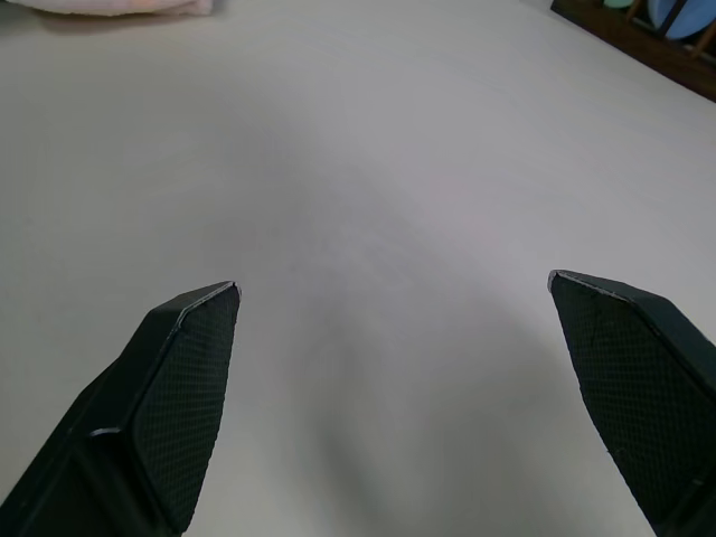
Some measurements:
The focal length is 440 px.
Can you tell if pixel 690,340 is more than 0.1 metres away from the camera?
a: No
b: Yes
a
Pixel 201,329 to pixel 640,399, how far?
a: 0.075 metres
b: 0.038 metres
a
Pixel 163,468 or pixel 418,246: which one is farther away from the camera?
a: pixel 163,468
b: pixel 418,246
b
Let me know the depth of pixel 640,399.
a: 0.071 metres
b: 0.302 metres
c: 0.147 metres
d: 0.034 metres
a
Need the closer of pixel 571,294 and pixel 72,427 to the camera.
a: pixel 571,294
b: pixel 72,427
b
